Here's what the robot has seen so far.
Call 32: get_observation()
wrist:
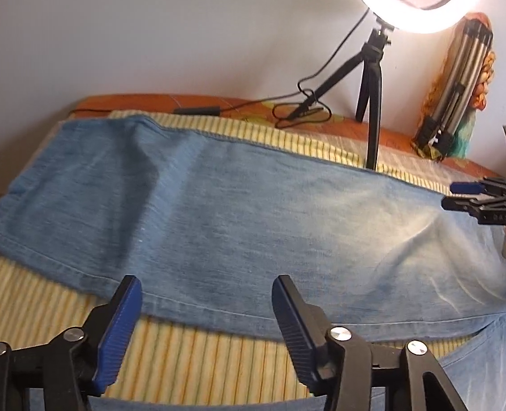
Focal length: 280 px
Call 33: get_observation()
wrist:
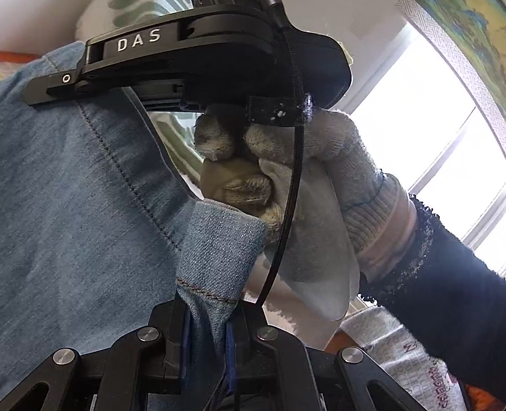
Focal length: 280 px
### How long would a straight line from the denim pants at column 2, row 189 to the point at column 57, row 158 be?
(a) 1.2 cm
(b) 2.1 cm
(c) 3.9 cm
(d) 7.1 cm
c

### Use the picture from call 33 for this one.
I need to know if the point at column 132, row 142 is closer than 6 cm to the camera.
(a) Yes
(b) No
b

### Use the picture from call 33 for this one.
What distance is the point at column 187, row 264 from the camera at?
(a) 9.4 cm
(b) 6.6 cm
a

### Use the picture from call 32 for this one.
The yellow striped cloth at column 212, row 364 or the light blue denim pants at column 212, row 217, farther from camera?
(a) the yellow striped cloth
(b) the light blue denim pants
b

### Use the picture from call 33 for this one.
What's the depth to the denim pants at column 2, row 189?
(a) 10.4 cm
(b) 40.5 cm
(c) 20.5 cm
a

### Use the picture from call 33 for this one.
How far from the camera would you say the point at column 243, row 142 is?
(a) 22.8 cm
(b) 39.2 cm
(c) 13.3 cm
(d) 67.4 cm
c

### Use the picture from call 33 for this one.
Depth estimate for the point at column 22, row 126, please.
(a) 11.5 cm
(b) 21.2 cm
a

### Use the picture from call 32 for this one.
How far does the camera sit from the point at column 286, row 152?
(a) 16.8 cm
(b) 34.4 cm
b

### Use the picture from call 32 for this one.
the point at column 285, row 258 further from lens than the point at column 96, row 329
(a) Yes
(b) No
a

